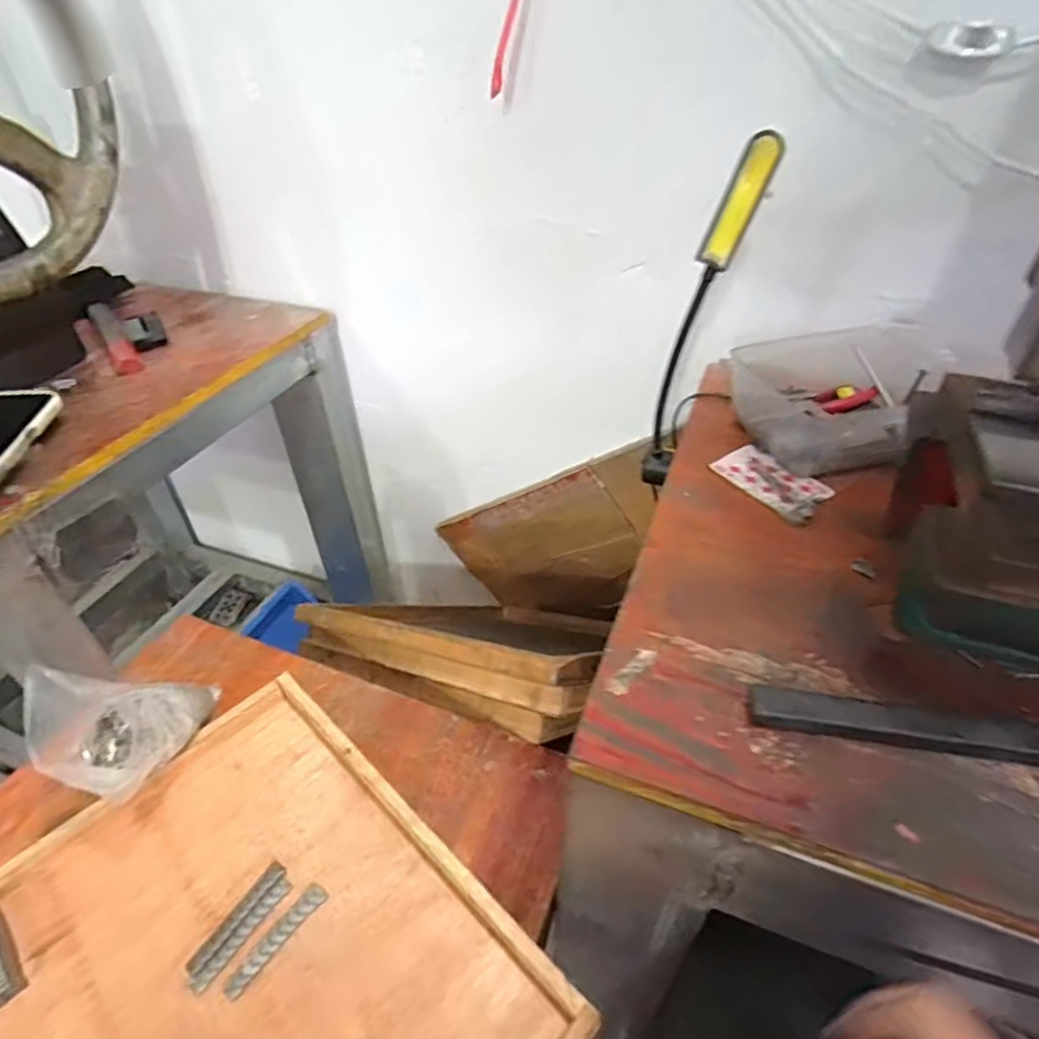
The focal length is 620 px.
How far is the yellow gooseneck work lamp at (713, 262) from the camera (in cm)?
48.9
